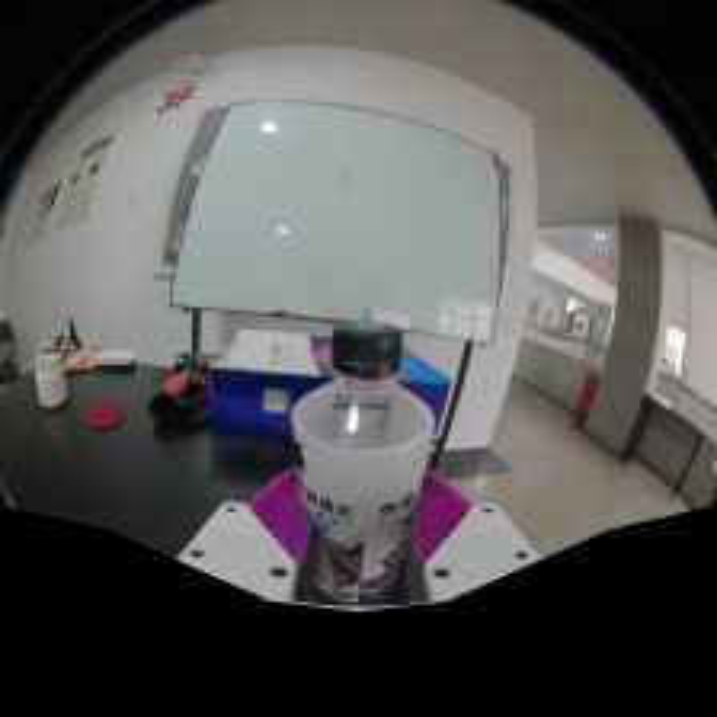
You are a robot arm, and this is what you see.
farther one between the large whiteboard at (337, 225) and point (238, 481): large whiteboard at (337, 225)
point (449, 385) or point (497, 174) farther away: point (497, 174)
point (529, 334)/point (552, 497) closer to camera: point (552, 497)
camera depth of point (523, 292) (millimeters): 1496
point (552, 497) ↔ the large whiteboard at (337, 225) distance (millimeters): 2044
